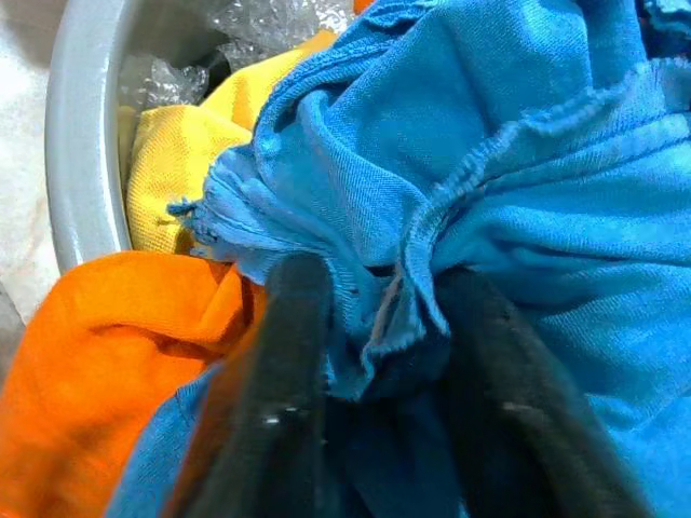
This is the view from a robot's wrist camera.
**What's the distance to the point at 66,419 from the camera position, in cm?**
Approx. 9.7 centimeters

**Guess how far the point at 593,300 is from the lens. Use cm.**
Approx. 8.3 centimeters

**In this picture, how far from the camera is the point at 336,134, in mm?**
Approx. 98 millimeters

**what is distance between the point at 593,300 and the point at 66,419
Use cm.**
Approx. 11.5 centimeters

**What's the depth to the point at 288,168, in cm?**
Approx. 10.6 centimeters

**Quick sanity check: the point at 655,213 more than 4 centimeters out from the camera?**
Yes

